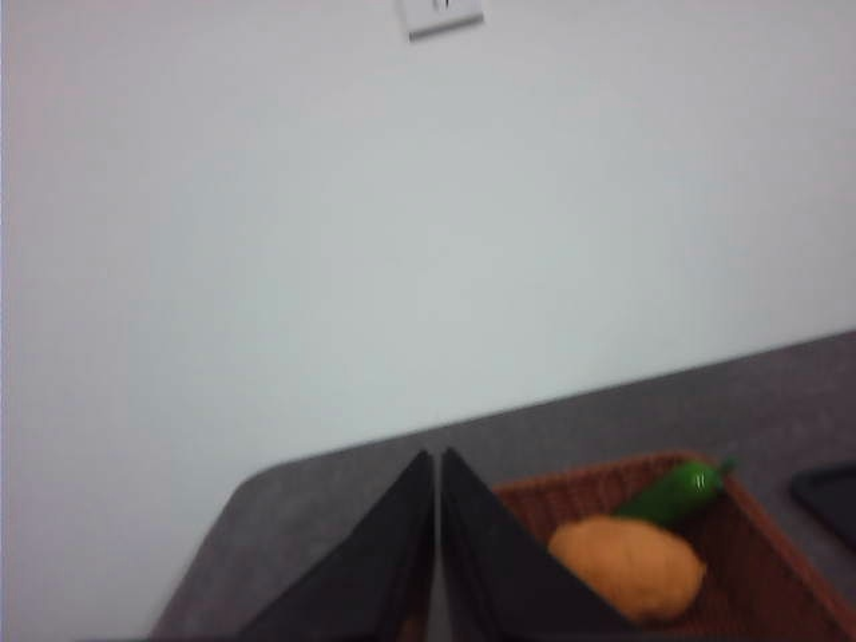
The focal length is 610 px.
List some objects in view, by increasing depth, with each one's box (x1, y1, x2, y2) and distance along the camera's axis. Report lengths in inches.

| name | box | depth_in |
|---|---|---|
| brown tray | [495, 452, 856, 642] | 14.3 |
| green cucumber | [614, 460, 734, 528] | 16.3 |

